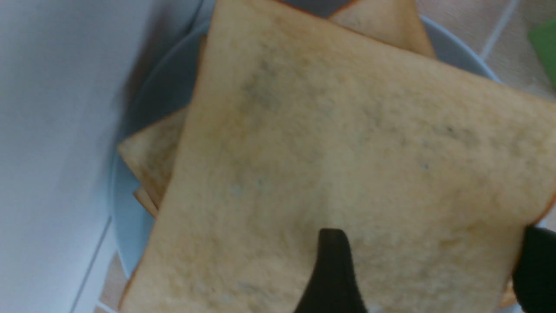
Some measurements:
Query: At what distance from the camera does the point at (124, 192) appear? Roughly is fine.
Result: 192 mm
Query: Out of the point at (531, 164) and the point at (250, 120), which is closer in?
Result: the point at (531, 164)
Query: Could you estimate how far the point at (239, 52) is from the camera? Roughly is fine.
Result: 134 mm
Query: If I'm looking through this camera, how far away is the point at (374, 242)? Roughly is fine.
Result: 135 mm
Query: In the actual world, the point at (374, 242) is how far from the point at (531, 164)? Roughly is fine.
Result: 53 mm
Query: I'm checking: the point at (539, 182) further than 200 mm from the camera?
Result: no
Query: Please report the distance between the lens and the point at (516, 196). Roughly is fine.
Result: 117 mm
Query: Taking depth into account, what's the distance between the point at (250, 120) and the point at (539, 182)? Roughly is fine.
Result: 92 mm
